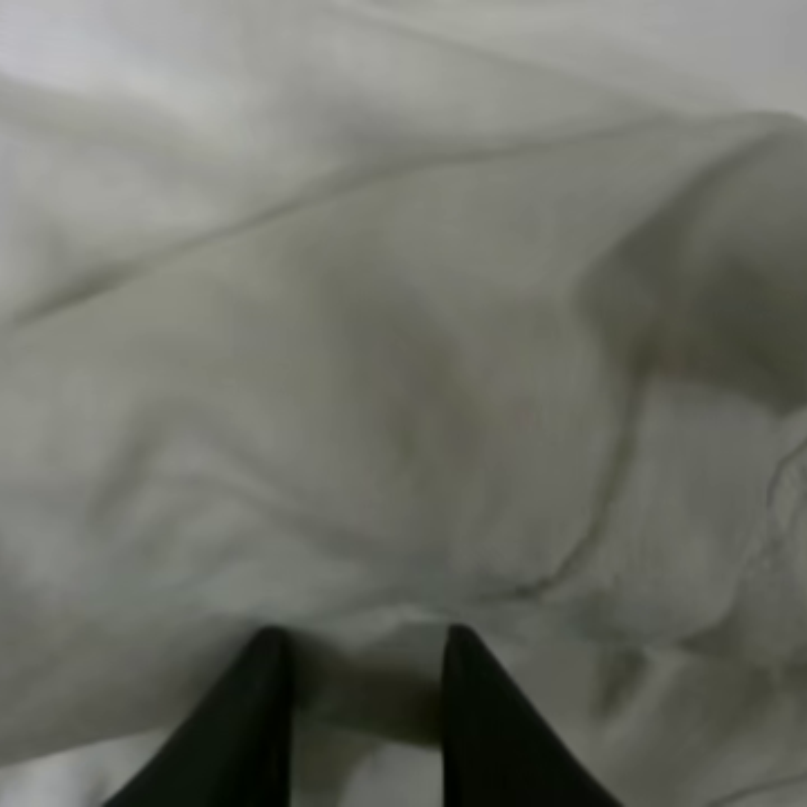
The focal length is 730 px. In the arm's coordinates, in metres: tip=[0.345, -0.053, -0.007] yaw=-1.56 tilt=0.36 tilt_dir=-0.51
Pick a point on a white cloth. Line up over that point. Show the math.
White cloth: at (335, 328)
Spot straight below the gripper: (363, 656)
Gap right in the image: about -0.004 m
Gap up in the image: about 0.044 m
Image right, in the arm's axes = (cos(yaw), sin(yaw)) = (cos(-1.56), sin(-1.56)) = (0.011, -1.000)
Image up, in the arm's axes = (-sin(yaw), cos(yaw)) = (1.000, 0.011)
Move = gap right * image right + gap up * image up = -0.004 * (0.011, -1.000) + 0.044 * (1.000, 0.011) = (0.044, 0.004) m
New position = tip + move = (0.345, -0.053) + (0.044, 0.004) = (0.389, -0.049) m
Distance to move = sqrt(0.044^2 + 0.004^2) = 0.044 m
Lined up before moving (within 0.02 m)? 0.044 >= 0.02, so no
